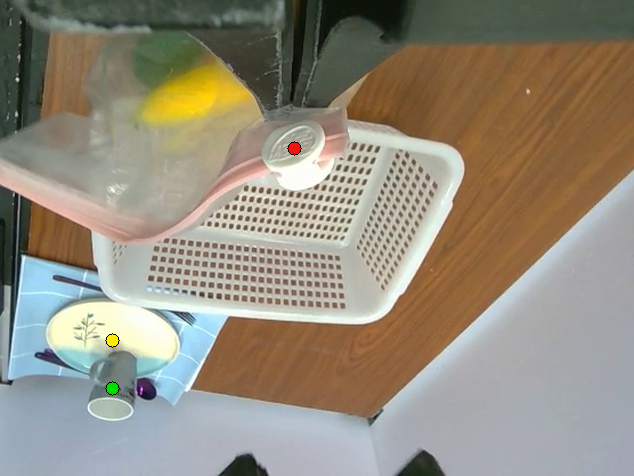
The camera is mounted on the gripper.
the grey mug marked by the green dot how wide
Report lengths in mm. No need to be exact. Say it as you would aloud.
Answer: Sixty-six millimetres.
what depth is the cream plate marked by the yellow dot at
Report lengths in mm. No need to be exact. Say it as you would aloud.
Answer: Seven hundred twenty millimetres.
